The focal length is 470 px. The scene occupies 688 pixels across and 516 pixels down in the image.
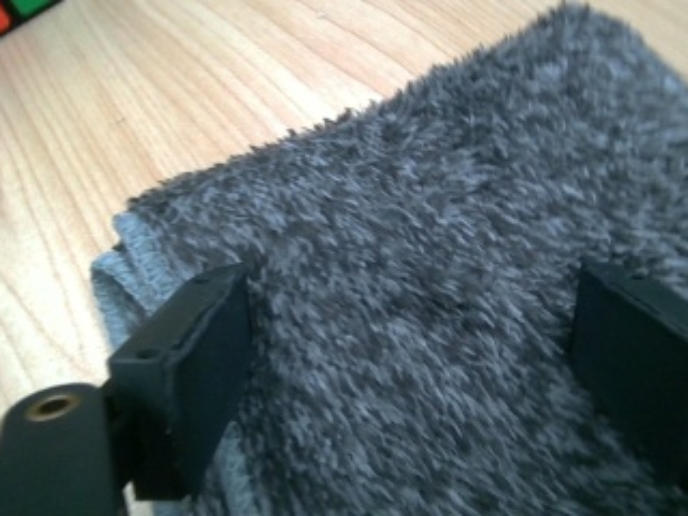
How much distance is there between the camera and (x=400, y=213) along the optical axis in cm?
10.2

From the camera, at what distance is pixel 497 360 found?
0.088 m

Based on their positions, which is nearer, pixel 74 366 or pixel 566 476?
pixel 566 476

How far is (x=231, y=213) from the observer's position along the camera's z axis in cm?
10.3

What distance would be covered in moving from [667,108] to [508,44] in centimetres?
4.9

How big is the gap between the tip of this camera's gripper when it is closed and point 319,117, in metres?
0.061

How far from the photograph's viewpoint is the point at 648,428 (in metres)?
0.068

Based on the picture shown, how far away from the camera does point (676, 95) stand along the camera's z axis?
0.403ft

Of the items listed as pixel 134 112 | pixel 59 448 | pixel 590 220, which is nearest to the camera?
pixel 59 448

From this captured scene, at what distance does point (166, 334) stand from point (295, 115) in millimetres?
91

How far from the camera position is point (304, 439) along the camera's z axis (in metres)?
0.084

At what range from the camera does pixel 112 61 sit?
0.492 ft

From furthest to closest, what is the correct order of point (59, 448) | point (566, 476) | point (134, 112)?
point (134, 112)
point (566, 476)
point (59, 448)

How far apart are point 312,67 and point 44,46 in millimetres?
85

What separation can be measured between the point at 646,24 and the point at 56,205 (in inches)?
7.88

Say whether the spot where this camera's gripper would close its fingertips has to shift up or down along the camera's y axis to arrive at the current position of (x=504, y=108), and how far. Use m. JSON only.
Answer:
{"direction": "up", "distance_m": 0.047}

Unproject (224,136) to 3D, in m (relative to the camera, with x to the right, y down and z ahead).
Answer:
(-0.034, -0.035, 0.137)

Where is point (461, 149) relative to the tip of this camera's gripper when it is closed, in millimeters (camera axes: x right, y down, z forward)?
(13, -34, 4)

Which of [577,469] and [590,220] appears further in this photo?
[590,220]

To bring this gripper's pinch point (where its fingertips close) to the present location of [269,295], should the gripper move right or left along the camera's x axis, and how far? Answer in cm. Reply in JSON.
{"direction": "left", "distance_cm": 3.1}

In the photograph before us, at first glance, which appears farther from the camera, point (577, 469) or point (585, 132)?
point (585, 132)

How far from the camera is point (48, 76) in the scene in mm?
147

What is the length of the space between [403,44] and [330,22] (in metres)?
0.026

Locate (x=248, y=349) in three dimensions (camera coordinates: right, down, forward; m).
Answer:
(-0.018, 0.017, 0.090)

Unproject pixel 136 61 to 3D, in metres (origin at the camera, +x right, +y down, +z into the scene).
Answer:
(-0.065, -0.062, 0.150)

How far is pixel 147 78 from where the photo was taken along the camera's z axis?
0.147 metres
